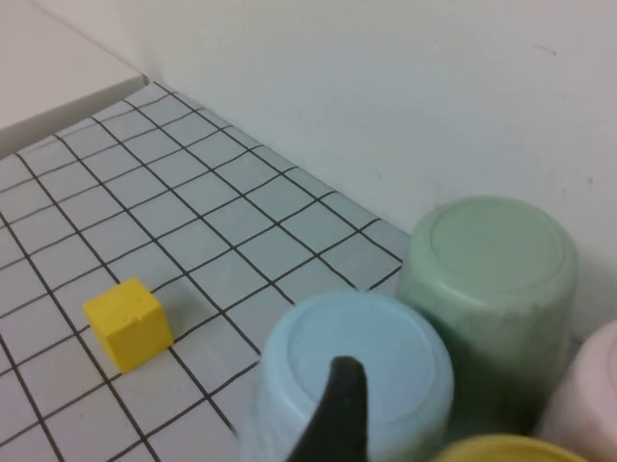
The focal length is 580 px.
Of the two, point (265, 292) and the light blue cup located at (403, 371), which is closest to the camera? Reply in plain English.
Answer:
That would be the light blue cup located at (403, 371).
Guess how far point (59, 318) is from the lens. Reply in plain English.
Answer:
Roughly 40cm.
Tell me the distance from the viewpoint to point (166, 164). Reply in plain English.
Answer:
Estimated at 54cm.
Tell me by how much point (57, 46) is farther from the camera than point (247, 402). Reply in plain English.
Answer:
by 44cm
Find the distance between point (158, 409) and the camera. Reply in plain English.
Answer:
Close to 34cm.
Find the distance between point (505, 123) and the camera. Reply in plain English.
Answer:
The camera is 32cm from point (505, 123).
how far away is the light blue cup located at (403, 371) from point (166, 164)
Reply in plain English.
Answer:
Best guess: 40cm.
